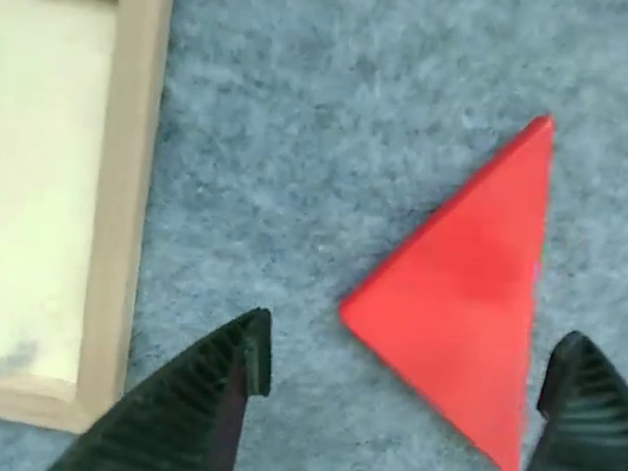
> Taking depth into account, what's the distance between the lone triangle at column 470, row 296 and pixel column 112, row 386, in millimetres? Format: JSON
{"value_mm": 96}
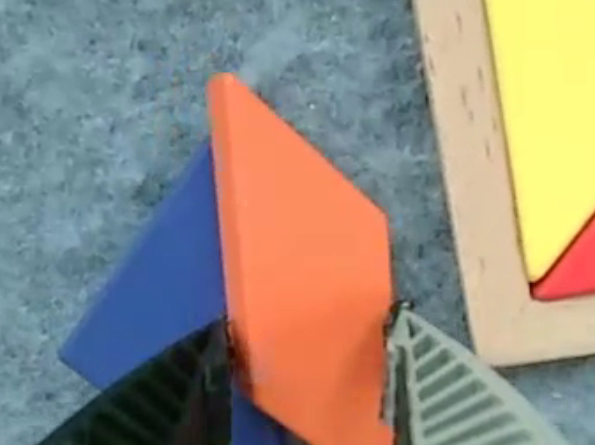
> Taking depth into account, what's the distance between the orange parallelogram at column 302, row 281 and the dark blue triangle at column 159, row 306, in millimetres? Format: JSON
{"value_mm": 25}
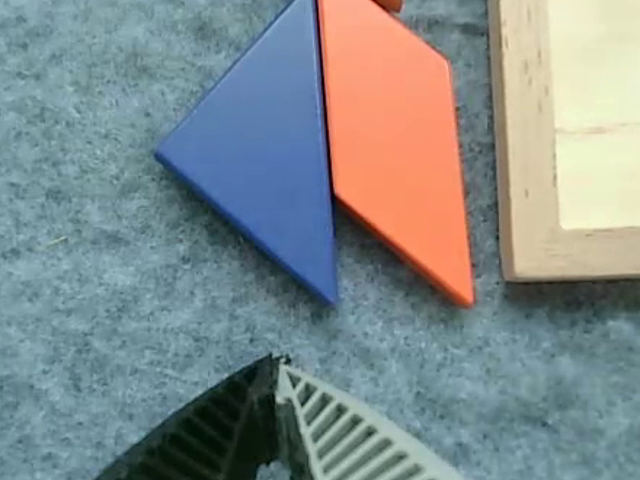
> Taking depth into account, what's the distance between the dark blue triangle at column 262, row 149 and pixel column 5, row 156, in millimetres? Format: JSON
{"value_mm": 56}
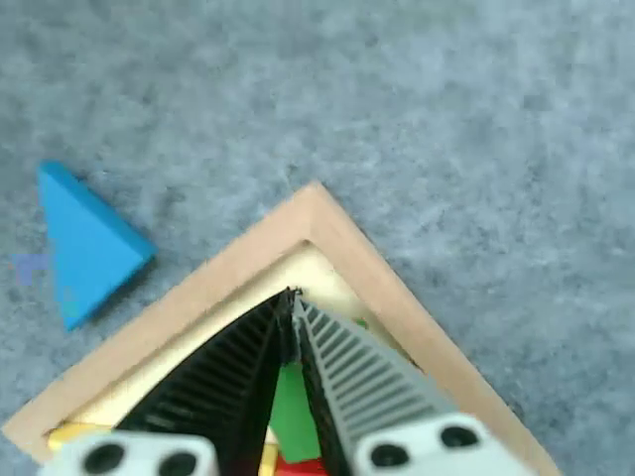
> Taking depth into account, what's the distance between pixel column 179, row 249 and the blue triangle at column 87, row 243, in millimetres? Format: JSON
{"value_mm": 22}
